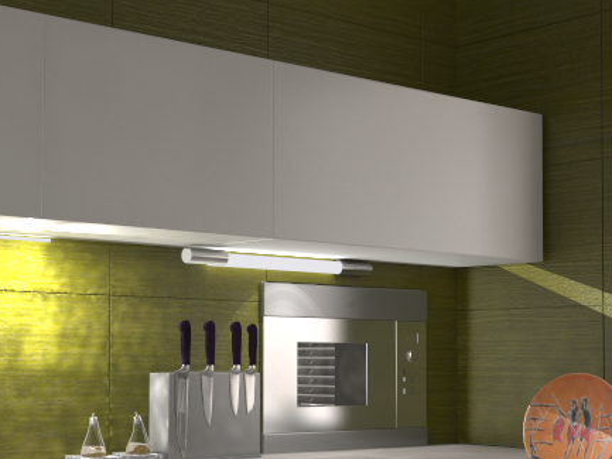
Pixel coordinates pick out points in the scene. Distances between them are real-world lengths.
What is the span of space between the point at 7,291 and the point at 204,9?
3.18ft

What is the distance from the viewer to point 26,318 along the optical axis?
290cm

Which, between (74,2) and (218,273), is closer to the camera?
(74,2)

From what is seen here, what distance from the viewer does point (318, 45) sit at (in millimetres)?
3645

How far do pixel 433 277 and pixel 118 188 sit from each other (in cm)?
146

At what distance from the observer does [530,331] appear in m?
3.77

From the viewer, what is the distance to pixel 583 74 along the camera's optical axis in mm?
3715

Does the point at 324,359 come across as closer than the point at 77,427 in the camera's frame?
No

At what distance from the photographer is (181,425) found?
3.01m

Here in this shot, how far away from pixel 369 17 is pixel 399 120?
56cm

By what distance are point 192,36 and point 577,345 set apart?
1.40m

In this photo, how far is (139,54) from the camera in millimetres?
2779

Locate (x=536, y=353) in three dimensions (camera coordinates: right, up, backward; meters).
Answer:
(0.67, -0.37, -3.75)

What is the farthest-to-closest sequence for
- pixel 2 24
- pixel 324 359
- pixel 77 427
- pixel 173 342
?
1. pixel 324 359
2. pixel 173 342
3. pixel 77 427
4. pixel 2 24

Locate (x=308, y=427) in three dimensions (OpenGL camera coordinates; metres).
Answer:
(0.01, -0.55, -3.49)

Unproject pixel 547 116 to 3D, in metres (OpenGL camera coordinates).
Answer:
(0.70, 0.33, -3.79)

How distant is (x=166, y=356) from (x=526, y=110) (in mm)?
1382

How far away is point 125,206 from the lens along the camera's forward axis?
2719 mm

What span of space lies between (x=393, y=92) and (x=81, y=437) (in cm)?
121

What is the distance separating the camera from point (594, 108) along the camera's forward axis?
3678 mm

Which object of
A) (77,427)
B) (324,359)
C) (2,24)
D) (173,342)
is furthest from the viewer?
(324,359)

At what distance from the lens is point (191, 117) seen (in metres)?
2.87

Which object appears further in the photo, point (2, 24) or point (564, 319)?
point (564, 319)
